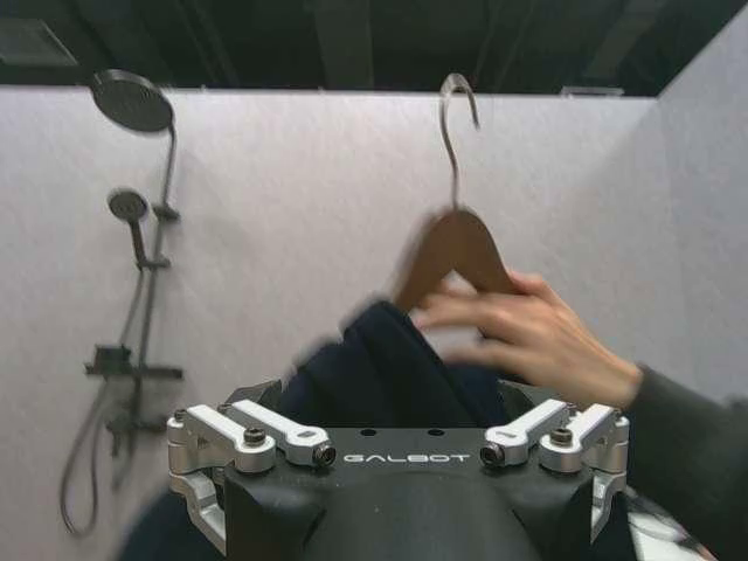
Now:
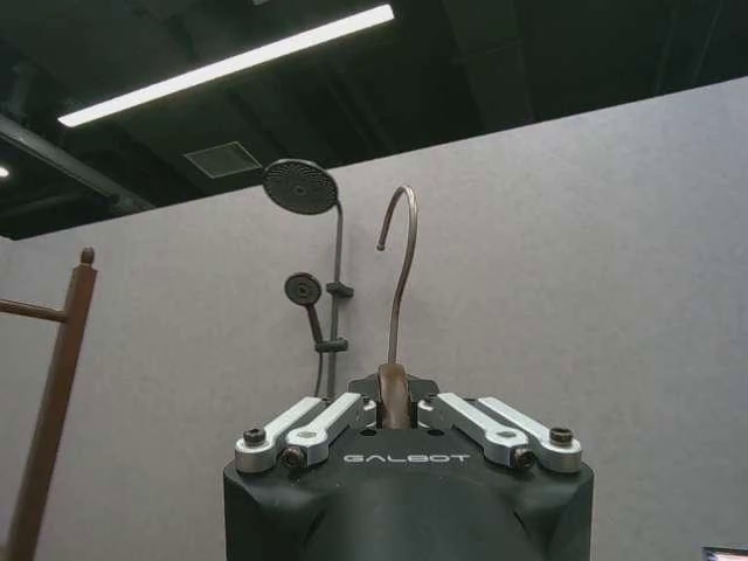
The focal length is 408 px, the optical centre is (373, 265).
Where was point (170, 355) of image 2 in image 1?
out of view
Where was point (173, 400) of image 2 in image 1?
out of view
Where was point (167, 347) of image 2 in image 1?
out of view
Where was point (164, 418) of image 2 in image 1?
out of view
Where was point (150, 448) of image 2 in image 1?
out of view
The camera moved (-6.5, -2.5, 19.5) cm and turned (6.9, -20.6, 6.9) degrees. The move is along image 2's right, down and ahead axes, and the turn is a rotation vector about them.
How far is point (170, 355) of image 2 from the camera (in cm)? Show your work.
Same point in image 1: out of view, so can't triangulate
Depth by eye ~ 123.0 cm
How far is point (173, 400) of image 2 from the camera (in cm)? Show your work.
Same point in image 1: out of view, so can't triangulate
Depth by eye ~ 119.2 cm
